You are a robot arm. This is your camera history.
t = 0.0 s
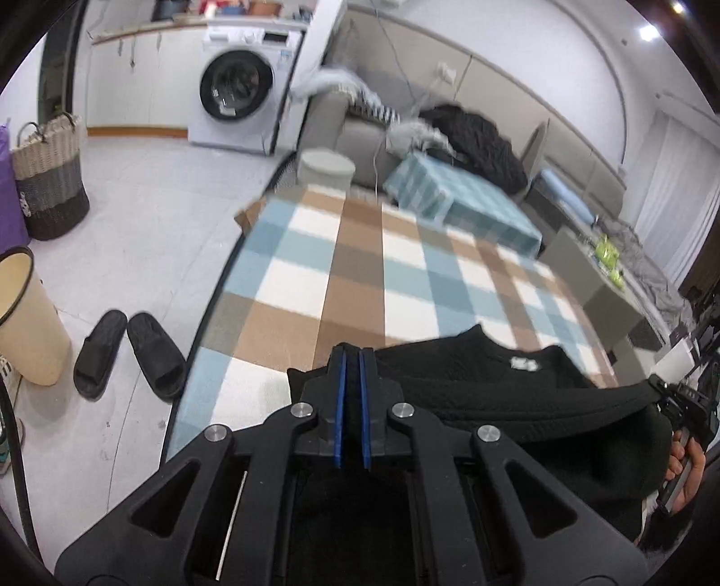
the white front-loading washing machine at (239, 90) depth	1.43 m
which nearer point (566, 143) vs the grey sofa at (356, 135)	The grey sofa at (356, 135)
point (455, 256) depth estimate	0.48 m
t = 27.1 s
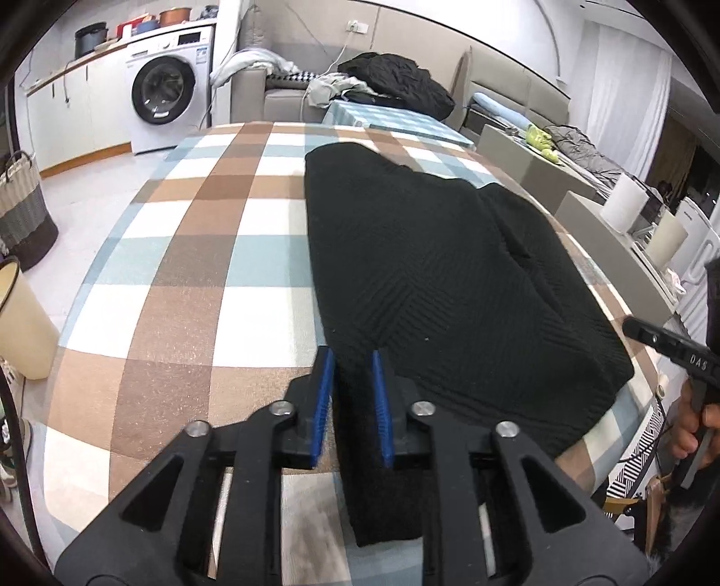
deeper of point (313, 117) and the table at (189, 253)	Point (313, 117)
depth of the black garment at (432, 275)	0.22 m
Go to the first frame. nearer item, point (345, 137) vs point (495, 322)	Point (495, 322)
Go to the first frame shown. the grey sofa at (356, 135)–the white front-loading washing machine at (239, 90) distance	0.89 m
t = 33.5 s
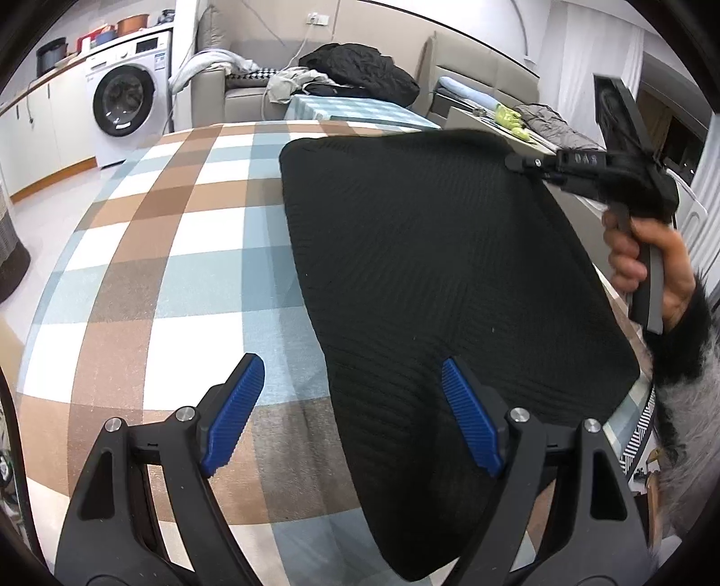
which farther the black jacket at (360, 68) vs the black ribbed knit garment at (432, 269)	The black jacket
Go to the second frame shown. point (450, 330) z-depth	0.18 m
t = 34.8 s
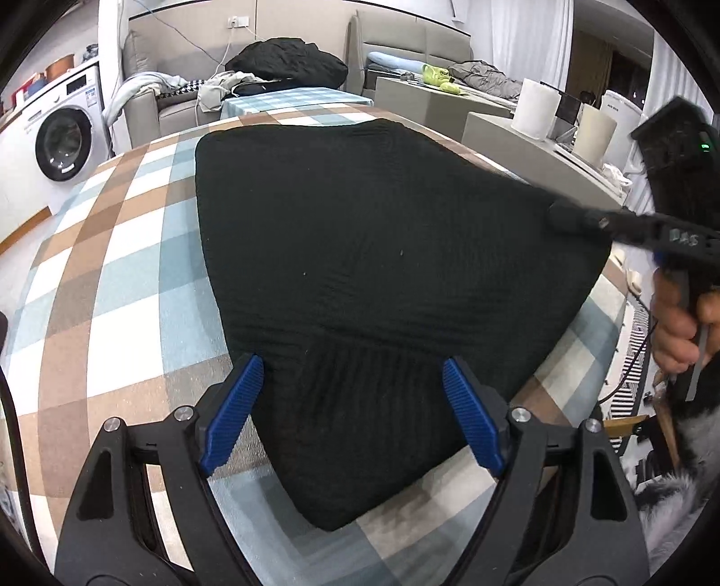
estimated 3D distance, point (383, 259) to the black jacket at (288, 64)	1.96 m
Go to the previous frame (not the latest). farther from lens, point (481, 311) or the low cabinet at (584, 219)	The low cabinet at (584, 219)
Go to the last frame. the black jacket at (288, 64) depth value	1.41 m
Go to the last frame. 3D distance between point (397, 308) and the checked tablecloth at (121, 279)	0.22 m
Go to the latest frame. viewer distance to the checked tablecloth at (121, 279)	0.18 m
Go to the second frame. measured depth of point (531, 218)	0.36 m
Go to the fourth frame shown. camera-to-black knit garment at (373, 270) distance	0.18 m
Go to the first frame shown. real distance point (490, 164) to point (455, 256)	1.52 m
